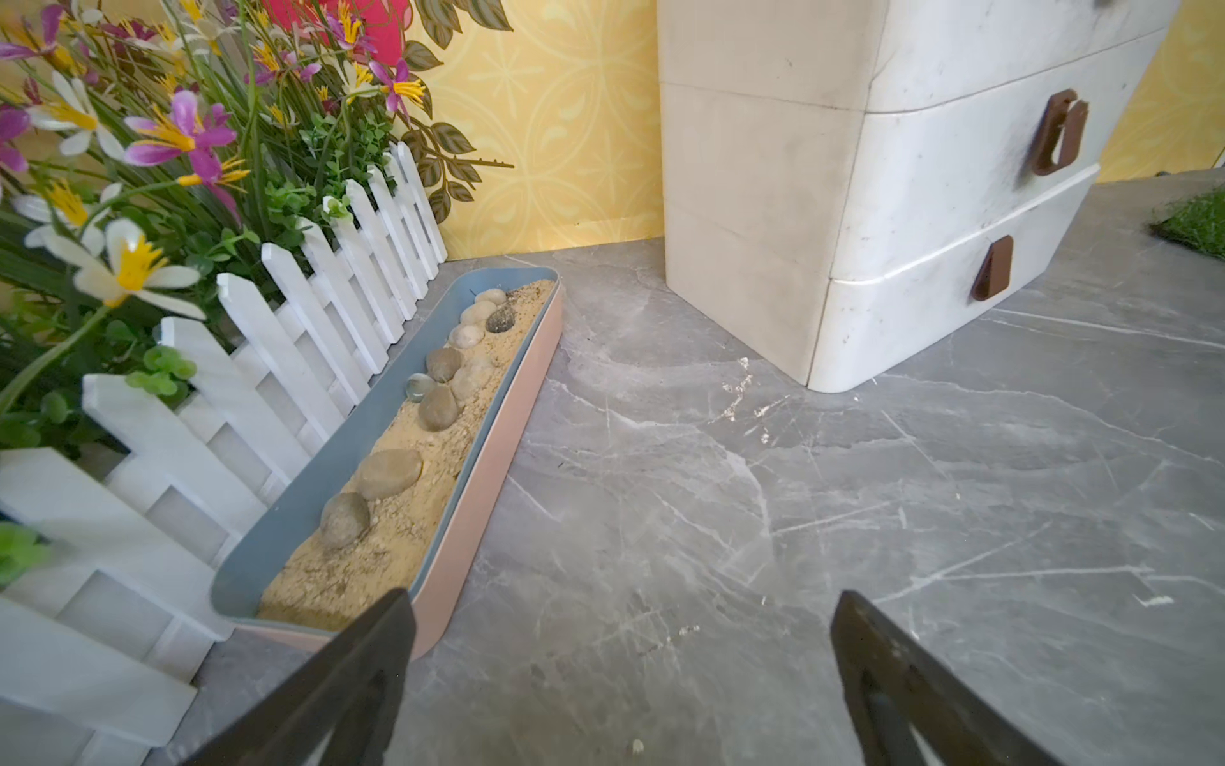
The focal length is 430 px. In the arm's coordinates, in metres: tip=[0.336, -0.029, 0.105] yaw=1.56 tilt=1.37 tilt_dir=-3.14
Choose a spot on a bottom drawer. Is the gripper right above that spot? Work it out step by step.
Bottom drawer: at (890, 315)
Where the gripper would land: (640, 747)
Offset right in the picture ≈ 0.161 m
Offset up in the picture ≈ 0.175 m
Picture right, in the arm's axes = (cos(yaw), sin(yaw)) = (cos(1.56), sin(1.56)) = (0.011, 1.000)
Picture up, in the arm's axes = (-sin(yaw), cos(yaw)) = (-1.000, 0.011)
Move = offset right · picture right + offset up · picture up = 0.161 · (0.011, 1.000) + 0.175 · (-1.000, 0.011) = (-0.173, 0.163) m
Goal = tip + move = (0.336, -0.029) + (-0.173, 0.163) = (0.163, 0.134) m
Length of the move = √((-0.173)² + 0.163²) = 0.238 m
Lined up (within 0.02 m)? 0.238 ≥ 0.02, so no
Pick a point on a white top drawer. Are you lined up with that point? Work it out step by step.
White top drawer: at (954, 46)
Where the gripper would land: (640, 747)
Offset right in the picture ≈ 0.147 m
Offset up in the picture ≈ 0.171 m
Picture right, in the arm's axes = (cos(yaw), sin(yaw)) = (cos(1.56), sin(1.56)) = (0.011, 1.000)
Picture up, in the arm's axes = (-sin(yaw), cos(yaw)) = (-1.000, 0.011)
Move = offset right · picture right + offset up · picture up = 0.147 · (0.011, 1.000) + 0.171 · (-1.000, 0.011) = (-0.169, 0.149) m
Goal = tip + move = (0.336, -0.029) + (-0.169, 0.149) = (0.167, 0.120) m
Length of the move = √((-0.169)² + 0.149²) = 0.225 m
Lined up (within 0.02 m)? 0.225 ≥ 0.02, so no
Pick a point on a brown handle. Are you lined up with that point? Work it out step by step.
Brown handle: at (1065, 118)
Where the gripper would land: (640, 747)
Offset right in the picture ≈ 0.245 m
Offset up in the picture ≈ 0.213 m
Picture right, in the arm's axes = (cos(yaw), sin(yaw)) = (cos(1.56), sin(1.56)) = (0.011, 1.000)
Picture up, in the arm's axes = (-sin(yaw), cos(yaw)) = (-1.000, 0.011)
Move = offset right · picture right + offset up · picture up = 0.245 · (0.011, 1.000) + 0.213 · (-1.000, 0.011) = (-0.210, 0.247) m
Goal = tip + move = (0.336, -0.029) + (-0.210, 0.247) = (0.126, 0.218) m
Length of the move = √((-0.210)² + 0.247²) = 0.324 m
Lined up (within 0.02 m)? 0.324 ≥ 0.02, so no
